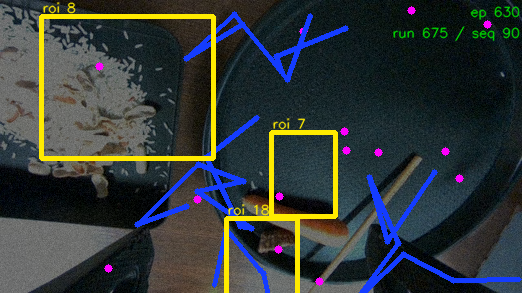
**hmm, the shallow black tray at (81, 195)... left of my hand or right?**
left

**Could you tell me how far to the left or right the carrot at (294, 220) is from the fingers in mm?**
37 millimetres to the right

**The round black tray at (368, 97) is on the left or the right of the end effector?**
right

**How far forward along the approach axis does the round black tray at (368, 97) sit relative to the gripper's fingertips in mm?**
around 197 millimetres

